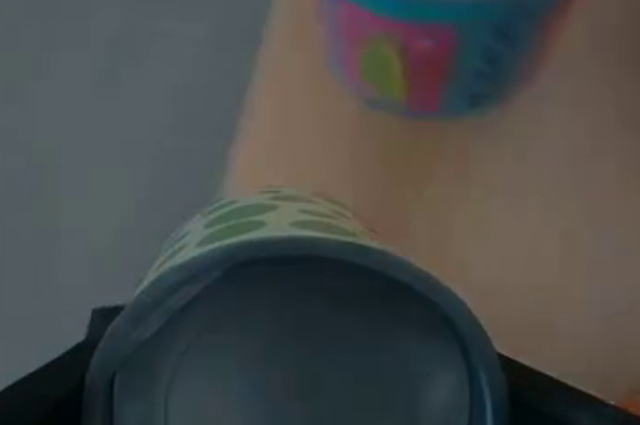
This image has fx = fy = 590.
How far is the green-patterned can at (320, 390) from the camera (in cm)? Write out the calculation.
Real span ≈ 6.0 cm
Edge pixels: (84, 390), (504, 390)
Span in pixels = 504 − 84 = 420 px
Depth = focal length × real span / span in pixels = 590 × 6.0 / 420 = 8.4 cm
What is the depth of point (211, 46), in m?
1.238
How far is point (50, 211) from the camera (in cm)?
129.0
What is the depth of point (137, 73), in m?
1.279
